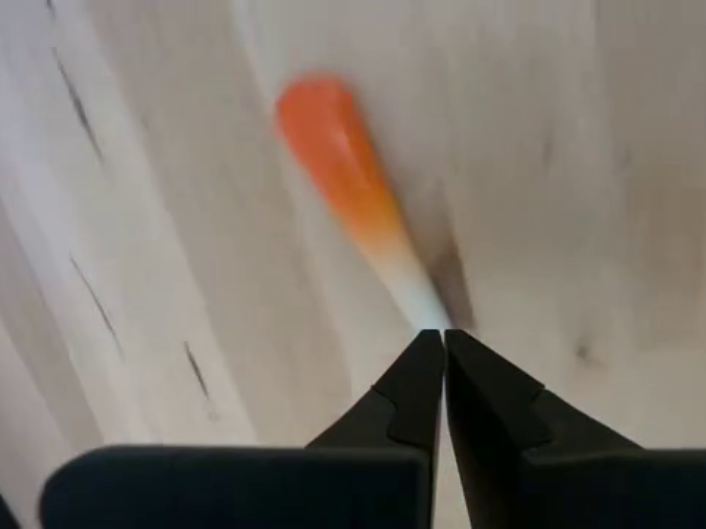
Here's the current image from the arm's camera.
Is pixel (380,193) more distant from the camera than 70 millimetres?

Yes

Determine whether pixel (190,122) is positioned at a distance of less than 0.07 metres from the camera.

No

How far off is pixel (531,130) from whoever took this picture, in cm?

Its depth is about 11.7 centimetres.

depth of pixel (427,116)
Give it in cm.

I'd estimate 12.4 centimetres.

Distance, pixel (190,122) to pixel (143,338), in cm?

I get 7.8 centimetres.

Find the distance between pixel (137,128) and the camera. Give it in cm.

Roughly 14.9 centimetres from the viewpoint.

